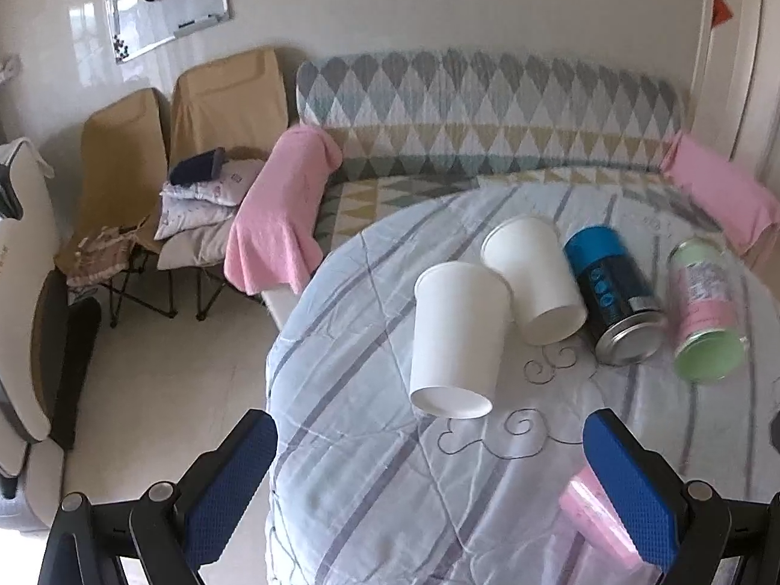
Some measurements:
<question>Is a rightward move in the image the correct choice for getting from the white paper cup located at [464, 315] to the can located at [628, 320]? Answer in JSON.</question>
<answer>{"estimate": "yes"}</answer>
<question>Copying the photo's arrangement of the can located at [628, 320] and the white paper cup located at [464, 315] onto a shelf, which side would the white paper cup located at [464, 315] occupy, left or right? Answer in JSON.</question>
<answer>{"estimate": "left"}</answer>
